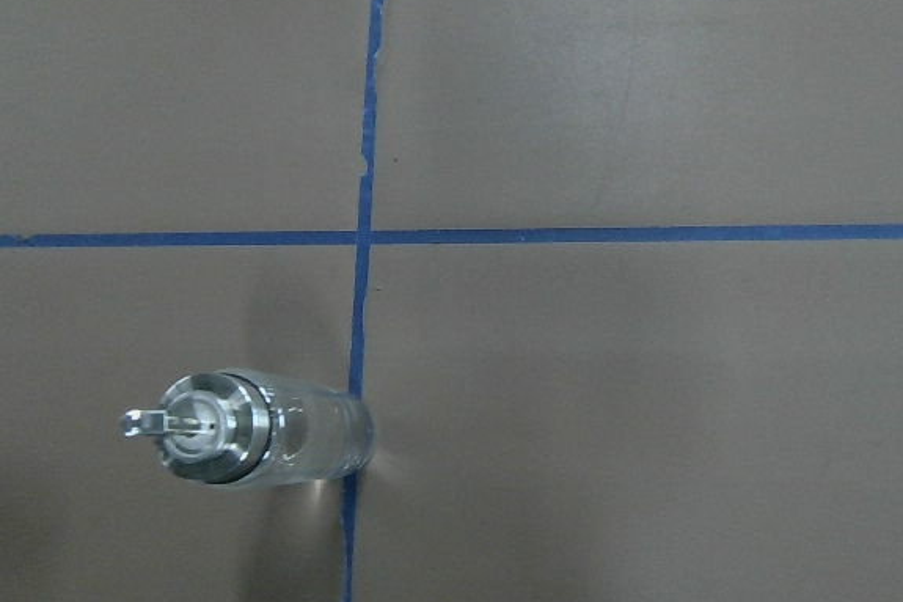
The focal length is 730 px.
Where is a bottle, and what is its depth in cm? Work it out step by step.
Position in the image: (231, 429)
Endpoints: (247, 370), (247, 486)
Span in the image = 486 - 370 = 116 px
Physical span ≈ 5.6 cm
Distance = focal length × physical span / span in the image = 730 × 5.6 / 116 = 35.2 cm
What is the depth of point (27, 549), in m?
0.507
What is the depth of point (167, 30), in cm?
55.8
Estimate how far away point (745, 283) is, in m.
0.483
